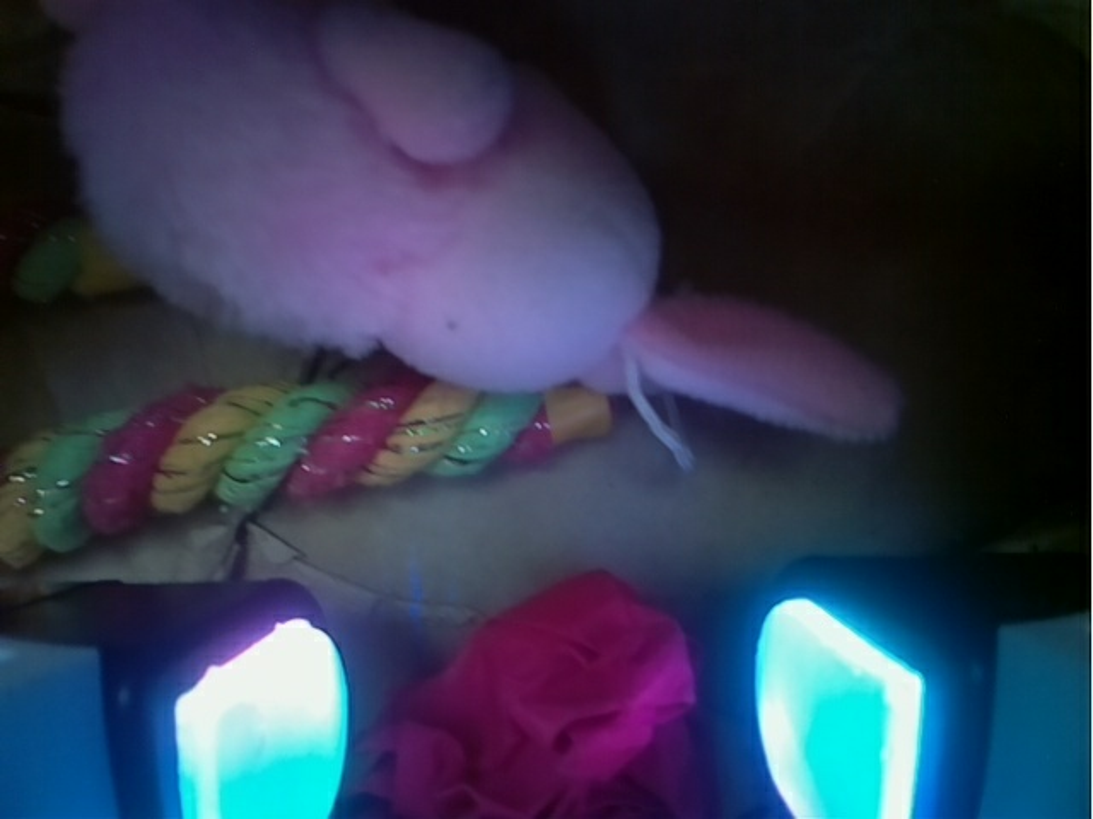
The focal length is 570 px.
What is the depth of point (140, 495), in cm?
7.8
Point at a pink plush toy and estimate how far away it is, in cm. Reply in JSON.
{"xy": [332, 174], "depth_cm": 4.7}
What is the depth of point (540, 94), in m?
0.052
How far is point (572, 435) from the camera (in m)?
0.087
